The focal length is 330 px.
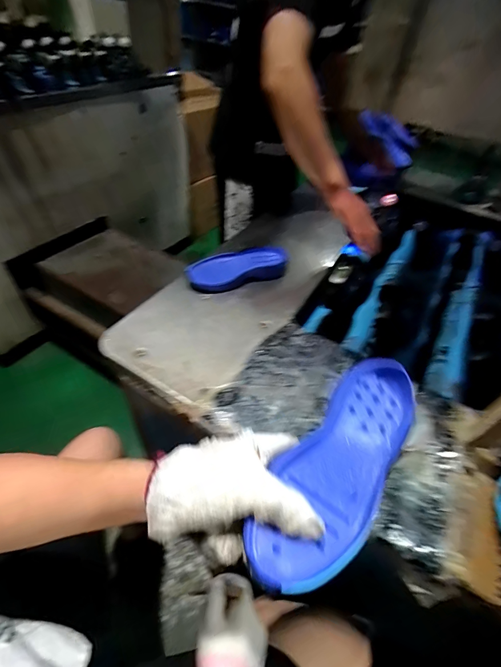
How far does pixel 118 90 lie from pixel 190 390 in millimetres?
1158

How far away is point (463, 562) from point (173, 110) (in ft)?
5.283

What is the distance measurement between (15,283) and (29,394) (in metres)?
0.433

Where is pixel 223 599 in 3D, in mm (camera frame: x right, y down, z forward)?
(-32, 315, 387)

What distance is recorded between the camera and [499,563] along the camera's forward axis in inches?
13.68

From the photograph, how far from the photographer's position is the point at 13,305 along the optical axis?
105.6cm

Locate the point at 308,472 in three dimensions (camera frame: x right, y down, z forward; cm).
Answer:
(4.7, 11.3, 26.5)

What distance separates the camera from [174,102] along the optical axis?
1.367 metres

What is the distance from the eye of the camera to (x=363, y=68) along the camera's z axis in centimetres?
28.2

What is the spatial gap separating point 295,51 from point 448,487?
642mm

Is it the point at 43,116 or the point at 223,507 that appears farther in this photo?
the point at 43,116

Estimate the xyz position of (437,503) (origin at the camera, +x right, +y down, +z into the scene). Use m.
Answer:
(0.214, 0.194, 0.375)

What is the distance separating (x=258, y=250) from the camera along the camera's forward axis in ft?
2.201

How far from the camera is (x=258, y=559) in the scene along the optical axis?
22.6 cm

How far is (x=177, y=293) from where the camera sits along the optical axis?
0.597 metres

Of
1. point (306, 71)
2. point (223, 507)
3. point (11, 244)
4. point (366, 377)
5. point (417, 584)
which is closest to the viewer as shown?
point (223, 507)

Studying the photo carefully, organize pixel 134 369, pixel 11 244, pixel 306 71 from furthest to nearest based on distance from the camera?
pixel 11 244 > pixel 306 71 > pixel 134 369

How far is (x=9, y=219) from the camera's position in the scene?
0.936 m

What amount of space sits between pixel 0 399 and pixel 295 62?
138.4cm

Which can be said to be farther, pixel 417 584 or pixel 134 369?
pixel 134 369

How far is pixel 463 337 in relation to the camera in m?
0.616

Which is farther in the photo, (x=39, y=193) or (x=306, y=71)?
(x=39, y=193)

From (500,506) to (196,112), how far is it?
69.22 inches
